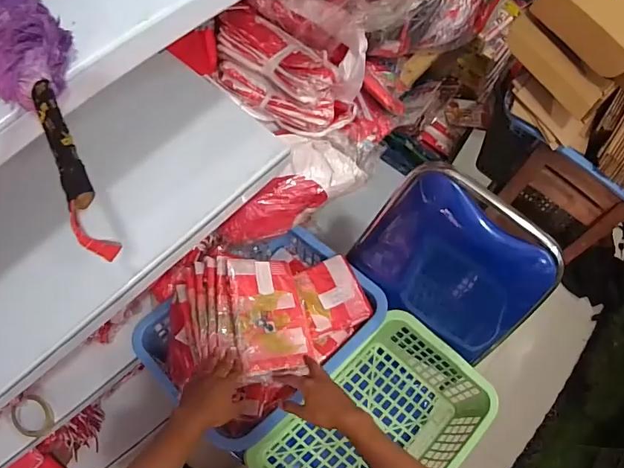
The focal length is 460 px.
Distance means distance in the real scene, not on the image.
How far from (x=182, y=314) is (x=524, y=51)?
84.7cm

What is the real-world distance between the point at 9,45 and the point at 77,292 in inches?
15.95

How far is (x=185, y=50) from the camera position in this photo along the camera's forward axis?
0.750 m

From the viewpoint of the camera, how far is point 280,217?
2.596 ft

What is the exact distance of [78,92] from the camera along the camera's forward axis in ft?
1.043

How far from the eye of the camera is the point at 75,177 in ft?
0.811

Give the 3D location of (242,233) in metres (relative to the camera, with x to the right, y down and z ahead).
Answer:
(-0.119, 0.000, 0.788)

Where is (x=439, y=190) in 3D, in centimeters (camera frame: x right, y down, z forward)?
(22.0, -7.0, 76.6)

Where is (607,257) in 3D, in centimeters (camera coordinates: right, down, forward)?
(122.9, 15.3, 161.8)

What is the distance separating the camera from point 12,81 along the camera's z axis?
25.6 centimetres

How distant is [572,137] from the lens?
0.879 m

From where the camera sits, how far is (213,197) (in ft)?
2.107

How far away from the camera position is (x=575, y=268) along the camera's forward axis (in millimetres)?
1711

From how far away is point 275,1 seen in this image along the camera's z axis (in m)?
0.757

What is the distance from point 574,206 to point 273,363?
32.62 inches
